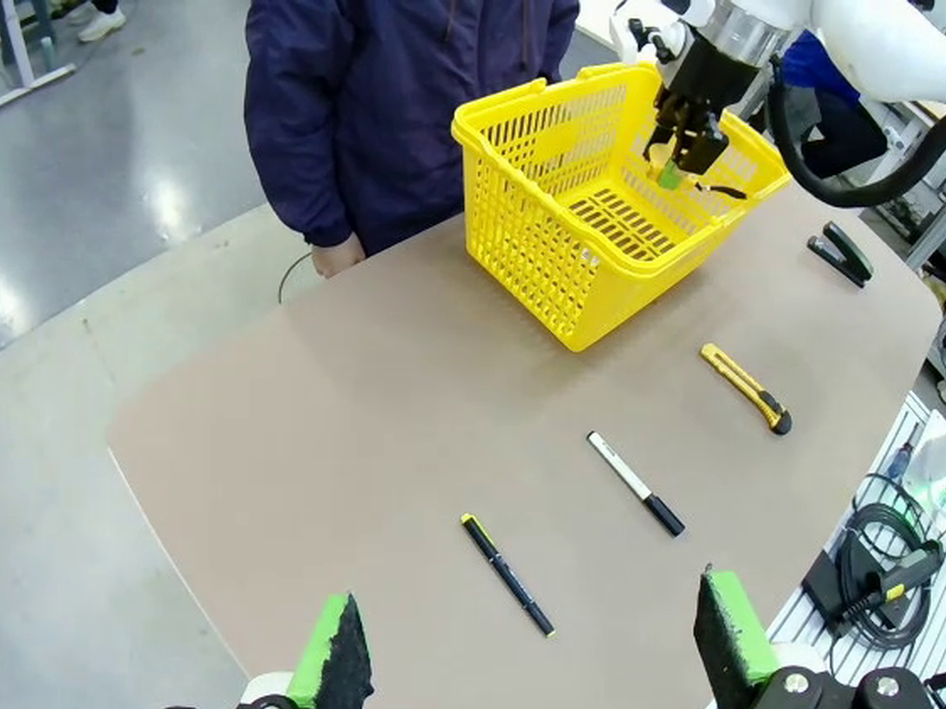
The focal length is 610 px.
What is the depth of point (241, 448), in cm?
54.5
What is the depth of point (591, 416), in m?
0.633
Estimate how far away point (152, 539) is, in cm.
132.0
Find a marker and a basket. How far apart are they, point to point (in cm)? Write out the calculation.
Marker: pixel (653, 504), depth ≈ 58.8 cm
Basket: pixel (576, 231), depth ≈ 50.0 cm
Gap across the image ≈ 26.2 cm
Depth gap = 58.8 − 50.0 = 8.8 cm
Distance = √(gap across the image² + depth gap²) = √(26.2² + 8.8²) = 27.6 cm
